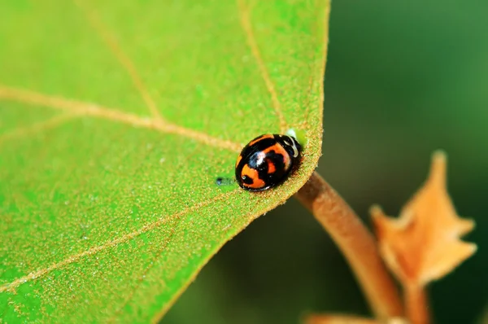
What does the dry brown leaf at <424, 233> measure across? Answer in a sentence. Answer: The dry brown leaf at <424, 233> is roughly 0.9 centimeters across.
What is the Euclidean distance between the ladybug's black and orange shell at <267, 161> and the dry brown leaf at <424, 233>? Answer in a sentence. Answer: distance from the ladybug's black and orange shell at <267, 161> to the dry brown leaf at <424, 233> is roughly 1.5 centimeters
